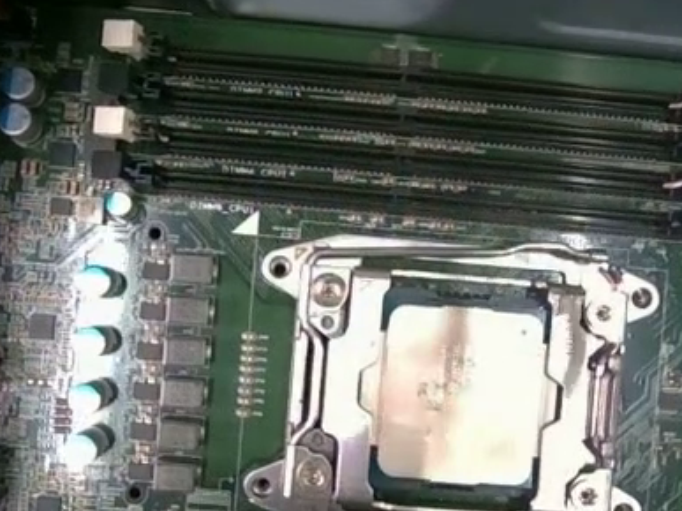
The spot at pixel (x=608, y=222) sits 19 cm from the camera.
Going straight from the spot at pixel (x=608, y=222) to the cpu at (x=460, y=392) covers 6 cm.
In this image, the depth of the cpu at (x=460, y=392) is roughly 17 cm.
